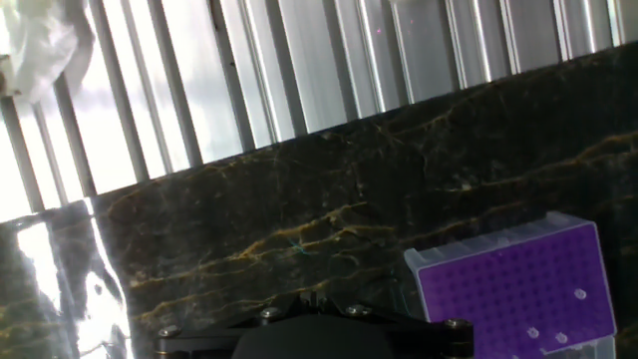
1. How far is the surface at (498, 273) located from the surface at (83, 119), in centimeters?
It comes to 30.7 centimeters.
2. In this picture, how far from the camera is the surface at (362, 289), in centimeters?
About 34.2 centimeters.
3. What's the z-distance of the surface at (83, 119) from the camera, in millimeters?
Close to 323 millimeters.
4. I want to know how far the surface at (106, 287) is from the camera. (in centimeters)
It's 33.5 centimeters away.
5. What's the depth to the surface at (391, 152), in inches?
13.1 inches or so.
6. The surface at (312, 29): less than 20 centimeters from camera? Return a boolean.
False
